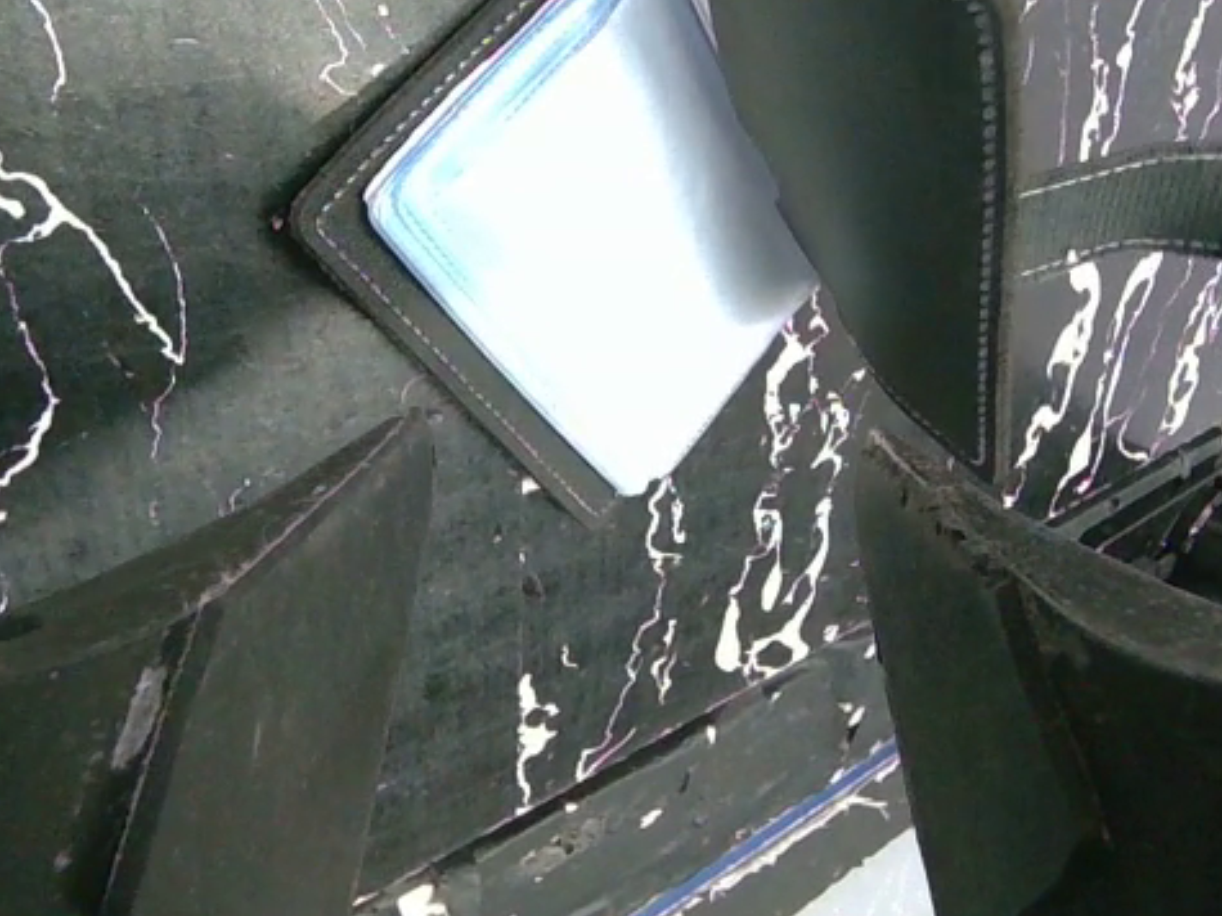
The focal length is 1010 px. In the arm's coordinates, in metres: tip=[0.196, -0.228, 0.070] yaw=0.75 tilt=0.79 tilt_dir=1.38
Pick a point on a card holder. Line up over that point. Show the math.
Card holder: at (814, 142)
Going straight down, the gripper lands at: (479, 337)
Error right in the picture ≈ 0.053 m
Error up in the picture ≈ 0.033 m
Picture right, in the arm's axes = (cos(yaw), sin(yaw)) = (cos(0.75), sin(0.75)) = (0.732, 0.682)
Picture up, in the arm's axes = (-sin(yaw), cos(yaw)) = (-0.682, 0.732)
Move = error right × picture right + error up × picture up = 0.053 × (0.732, 0.682) + 0.033 × (-0.682, 0.732) = (0.016, 0.060) m
Goal = tip + move = (0.196, -0.228) + (0.016, 0.060) = (0.212, -0.168) m
Length of the move = √(0.016² + 0.060²) = 0.062 m
Already lined up (within 0.02 m)? 0.062 ≥ 0.02, so no
